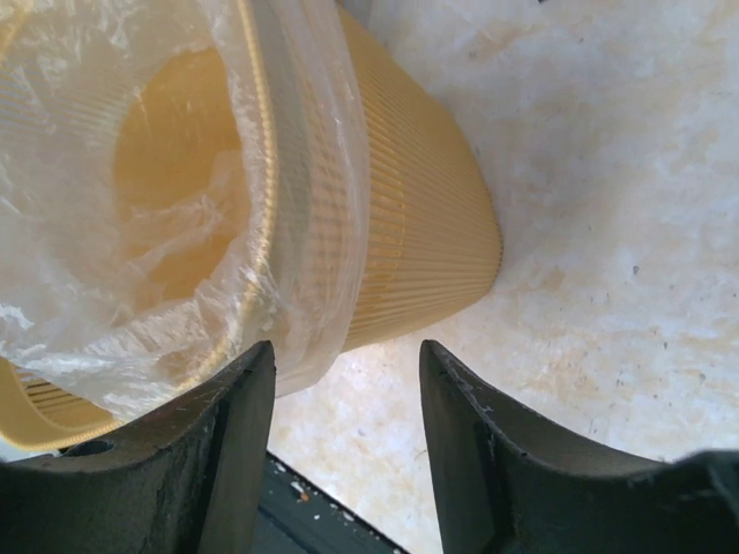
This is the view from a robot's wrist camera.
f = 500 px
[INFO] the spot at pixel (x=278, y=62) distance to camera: 16 centimetres.
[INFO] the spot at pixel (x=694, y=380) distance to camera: 34 centimetres.
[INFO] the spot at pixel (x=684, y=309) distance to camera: 35 centimetres.
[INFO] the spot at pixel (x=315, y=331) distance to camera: 18 centimetres.
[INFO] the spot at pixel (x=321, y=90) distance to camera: 18 centimetres.
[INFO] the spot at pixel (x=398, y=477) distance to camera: 46 centimetres.
